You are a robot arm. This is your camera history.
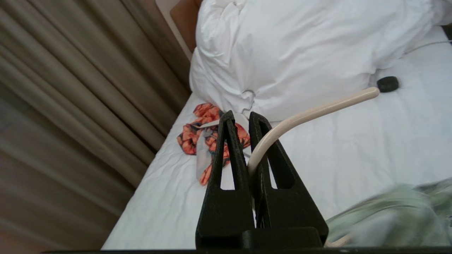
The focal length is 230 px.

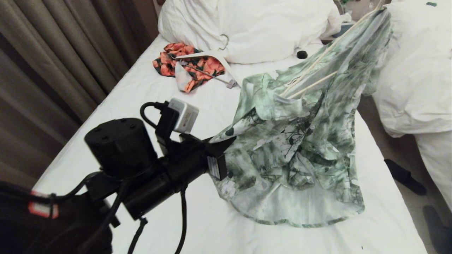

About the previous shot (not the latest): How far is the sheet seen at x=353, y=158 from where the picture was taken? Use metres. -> 0.630 m
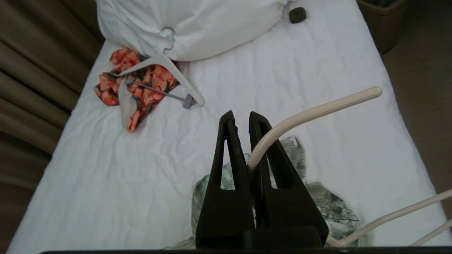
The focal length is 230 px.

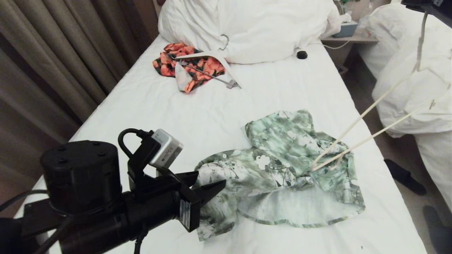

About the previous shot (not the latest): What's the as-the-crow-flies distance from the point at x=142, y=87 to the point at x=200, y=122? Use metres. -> 0.307 m
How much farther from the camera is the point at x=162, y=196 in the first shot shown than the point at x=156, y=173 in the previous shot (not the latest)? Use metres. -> 0.224 m
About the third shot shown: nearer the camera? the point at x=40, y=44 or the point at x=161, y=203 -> the point at x=161, y=203
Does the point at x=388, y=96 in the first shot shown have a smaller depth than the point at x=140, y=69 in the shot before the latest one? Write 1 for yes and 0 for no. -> 1
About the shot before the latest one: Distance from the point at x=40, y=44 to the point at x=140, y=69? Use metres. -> 1.003 m
